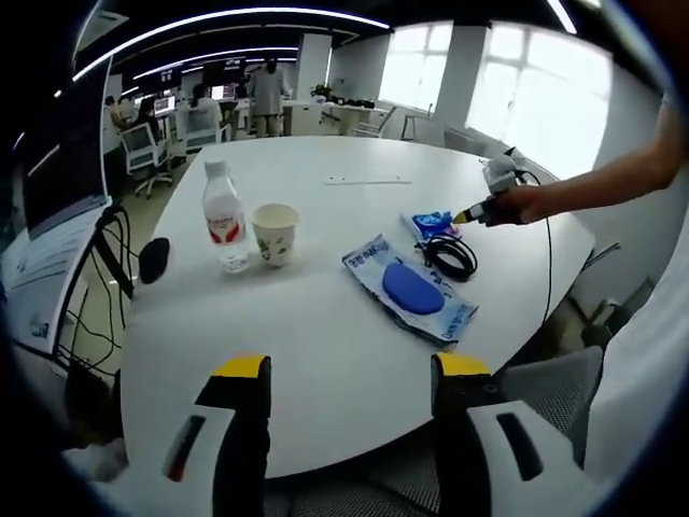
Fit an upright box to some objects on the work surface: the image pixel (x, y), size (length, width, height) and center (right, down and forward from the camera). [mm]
- blue and white packet: [368, 262]; [208, 127, 24]; [103, 46, 339] mm

